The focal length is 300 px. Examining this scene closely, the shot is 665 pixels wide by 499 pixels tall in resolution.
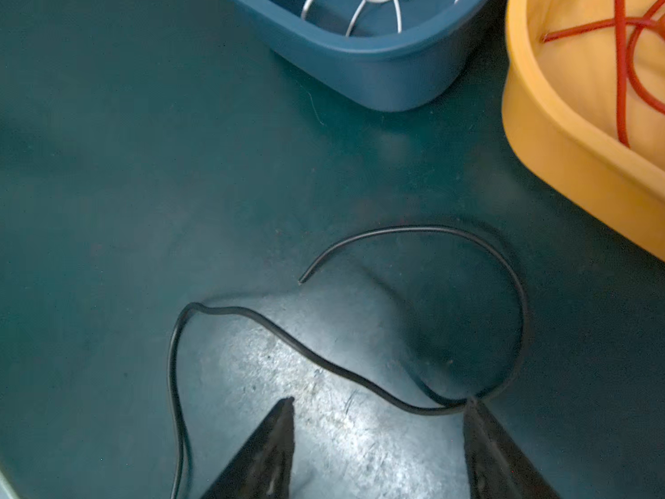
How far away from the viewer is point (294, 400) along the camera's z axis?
0.17m

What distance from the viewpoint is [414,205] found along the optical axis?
15.9 cm

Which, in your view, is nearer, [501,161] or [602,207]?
[602,207]

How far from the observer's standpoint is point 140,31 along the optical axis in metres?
0.23

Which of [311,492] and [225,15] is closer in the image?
[311,492]

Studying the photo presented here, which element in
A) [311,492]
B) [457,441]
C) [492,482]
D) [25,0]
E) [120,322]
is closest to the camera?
[492,482]

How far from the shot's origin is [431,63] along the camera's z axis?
11.9 centimetres

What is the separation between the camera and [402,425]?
14.9 centimetres

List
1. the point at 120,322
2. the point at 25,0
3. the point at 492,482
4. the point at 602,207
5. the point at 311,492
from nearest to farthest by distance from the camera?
the point at 492,482 → the point at 602,207 → the point at 311,492 → the point at 120,322 → the point at 25,0

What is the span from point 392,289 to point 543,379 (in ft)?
0.27

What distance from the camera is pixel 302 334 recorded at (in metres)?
0.17

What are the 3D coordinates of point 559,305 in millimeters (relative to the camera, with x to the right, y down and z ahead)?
(110, 26, 132)

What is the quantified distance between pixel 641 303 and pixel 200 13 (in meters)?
0.31

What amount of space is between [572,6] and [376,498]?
25.5 centimetres

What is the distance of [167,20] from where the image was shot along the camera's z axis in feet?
0.74

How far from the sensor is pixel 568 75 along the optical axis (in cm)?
13.6

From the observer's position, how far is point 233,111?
0.660ft

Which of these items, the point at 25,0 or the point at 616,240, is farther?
the point at 25,0

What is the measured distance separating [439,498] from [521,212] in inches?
5.40

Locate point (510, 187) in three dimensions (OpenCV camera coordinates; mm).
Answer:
(93, -30, 144)

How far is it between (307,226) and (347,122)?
0.06 metres

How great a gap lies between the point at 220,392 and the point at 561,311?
186mm

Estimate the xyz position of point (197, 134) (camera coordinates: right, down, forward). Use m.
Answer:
(-0.084, -0.070, 0.208)
